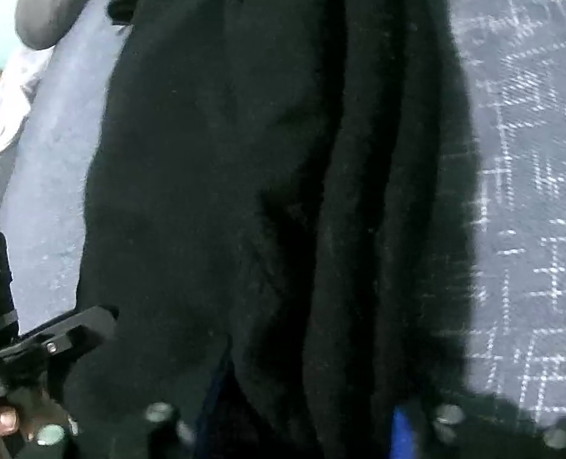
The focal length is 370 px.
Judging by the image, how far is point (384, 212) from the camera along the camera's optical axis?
100 mm

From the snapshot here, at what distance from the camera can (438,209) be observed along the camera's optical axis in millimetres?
103

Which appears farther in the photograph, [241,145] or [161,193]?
[161,193]

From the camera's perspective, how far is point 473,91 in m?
0.10

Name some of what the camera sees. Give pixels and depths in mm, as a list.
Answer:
- black garment (256, 105): 127 mm

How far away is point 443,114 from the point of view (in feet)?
0.35

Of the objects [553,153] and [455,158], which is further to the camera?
[455,158]

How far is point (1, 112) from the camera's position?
1.15m

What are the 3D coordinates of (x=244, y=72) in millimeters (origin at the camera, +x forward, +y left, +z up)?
(135, 15, 61)

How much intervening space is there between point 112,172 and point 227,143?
79 millimetres

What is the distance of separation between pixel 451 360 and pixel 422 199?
46mm

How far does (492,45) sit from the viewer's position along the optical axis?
0.323ft

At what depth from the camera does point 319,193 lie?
0.373ft

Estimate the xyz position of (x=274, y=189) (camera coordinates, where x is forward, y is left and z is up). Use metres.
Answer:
(0.115, 0.003, 0.012)

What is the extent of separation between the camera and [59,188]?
0.44 meters

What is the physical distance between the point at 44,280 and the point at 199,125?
0.40 metres

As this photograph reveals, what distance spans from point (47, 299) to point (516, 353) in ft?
1.60

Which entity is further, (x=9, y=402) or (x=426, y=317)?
(x=9, y=402)
